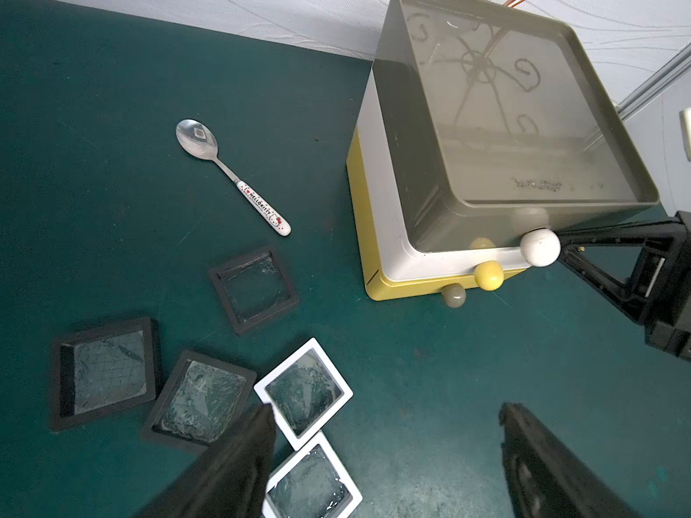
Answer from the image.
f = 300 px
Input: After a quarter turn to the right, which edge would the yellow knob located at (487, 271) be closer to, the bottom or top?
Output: bottom
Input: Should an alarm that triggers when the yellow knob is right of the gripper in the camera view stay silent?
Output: no
